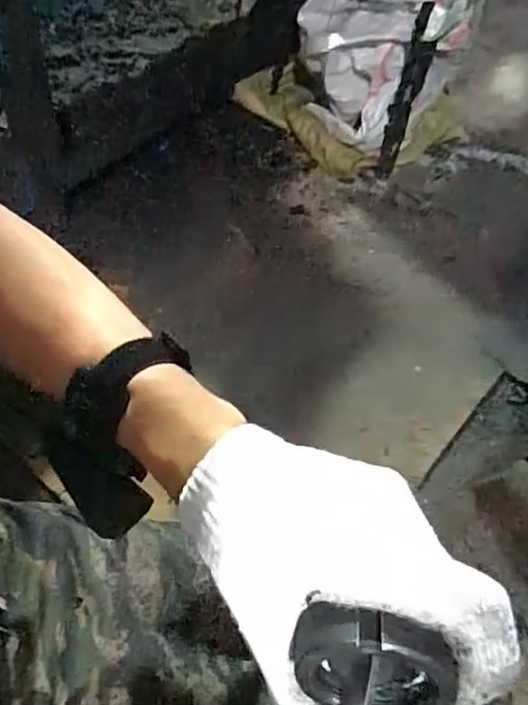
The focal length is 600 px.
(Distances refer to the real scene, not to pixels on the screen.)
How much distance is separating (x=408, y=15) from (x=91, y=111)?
37.13 inches

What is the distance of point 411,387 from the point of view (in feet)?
4.416

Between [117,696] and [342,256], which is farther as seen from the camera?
[342,256]

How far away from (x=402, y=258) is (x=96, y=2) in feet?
3.907

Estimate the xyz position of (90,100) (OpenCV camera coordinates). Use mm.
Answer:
(-535, -769, 1807)

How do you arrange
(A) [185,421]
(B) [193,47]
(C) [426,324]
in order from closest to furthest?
(A) [185,421] → (C) [426,324] → (B) [193,47]

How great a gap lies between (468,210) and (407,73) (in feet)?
1.350

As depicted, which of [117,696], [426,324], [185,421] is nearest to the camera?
[185,421]

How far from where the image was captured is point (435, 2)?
1.347m

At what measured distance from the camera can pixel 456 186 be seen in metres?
1.747

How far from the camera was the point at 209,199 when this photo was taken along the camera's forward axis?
1.678 m

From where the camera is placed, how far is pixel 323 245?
5.225ft

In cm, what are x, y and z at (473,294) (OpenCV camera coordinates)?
(48.5, -13.6, 150.4)

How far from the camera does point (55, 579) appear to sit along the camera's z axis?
1.562 feet

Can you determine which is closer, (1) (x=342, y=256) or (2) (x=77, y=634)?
(2) (x=77, y=634)

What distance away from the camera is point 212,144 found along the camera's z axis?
1.695 m

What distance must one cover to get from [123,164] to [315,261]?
0.621 m

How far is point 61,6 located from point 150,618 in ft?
6.115

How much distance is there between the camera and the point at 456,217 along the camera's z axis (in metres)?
1.693

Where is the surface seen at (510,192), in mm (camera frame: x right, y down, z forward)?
(666, -439, 1769)

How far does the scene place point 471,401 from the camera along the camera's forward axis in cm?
130.1

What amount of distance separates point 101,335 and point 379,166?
4.946 feet

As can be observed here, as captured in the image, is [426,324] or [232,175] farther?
[232,175]
